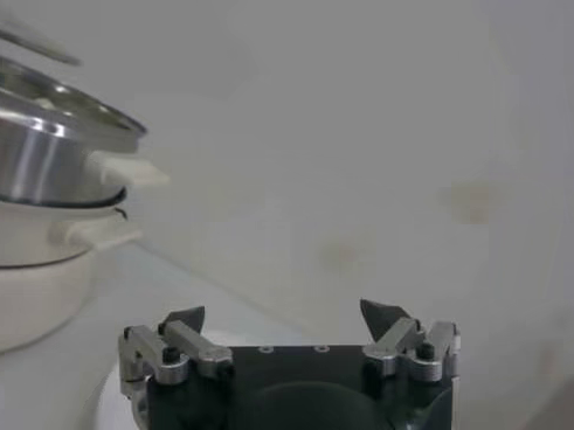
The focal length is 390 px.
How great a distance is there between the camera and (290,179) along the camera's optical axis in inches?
25.08

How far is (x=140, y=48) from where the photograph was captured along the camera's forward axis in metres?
0.650

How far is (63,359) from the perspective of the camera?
347 mm

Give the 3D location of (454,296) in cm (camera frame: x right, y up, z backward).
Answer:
(26.5, -12.9, -62.2)

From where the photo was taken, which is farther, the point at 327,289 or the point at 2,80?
the point at 327,289

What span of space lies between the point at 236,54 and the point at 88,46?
267 millimetres

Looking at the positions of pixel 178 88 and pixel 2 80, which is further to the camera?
pixel 178 88

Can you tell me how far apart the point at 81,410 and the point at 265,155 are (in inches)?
17.53

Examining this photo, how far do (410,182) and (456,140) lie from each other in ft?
0.293

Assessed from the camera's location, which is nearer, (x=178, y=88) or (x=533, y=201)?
(x=533, y=201)

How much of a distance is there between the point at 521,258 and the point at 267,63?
50.0cm

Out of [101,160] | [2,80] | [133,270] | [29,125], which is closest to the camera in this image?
[29,125]

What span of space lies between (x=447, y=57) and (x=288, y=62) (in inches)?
9.37

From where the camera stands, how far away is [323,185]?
0.630 metres

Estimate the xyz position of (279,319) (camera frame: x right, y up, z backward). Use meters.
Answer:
(-0.013, -0.176, -0.647)

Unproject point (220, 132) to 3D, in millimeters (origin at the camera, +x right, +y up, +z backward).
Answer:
(-113, 139, -648)

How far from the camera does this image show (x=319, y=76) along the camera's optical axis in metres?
0.615

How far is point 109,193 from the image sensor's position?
0.361 meters

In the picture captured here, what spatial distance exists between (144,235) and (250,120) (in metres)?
0.275

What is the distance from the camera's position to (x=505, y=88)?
1.884ft

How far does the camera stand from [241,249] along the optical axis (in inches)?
25.94

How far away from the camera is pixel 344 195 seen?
62.7 centimetres

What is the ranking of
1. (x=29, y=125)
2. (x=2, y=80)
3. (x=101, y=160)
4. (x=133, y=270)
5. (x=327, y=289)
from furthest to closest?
(x=327, y=289) > (x=133, y=270) > (x=2, y=80) > (x=101, y=160) > (x=29, y=125)
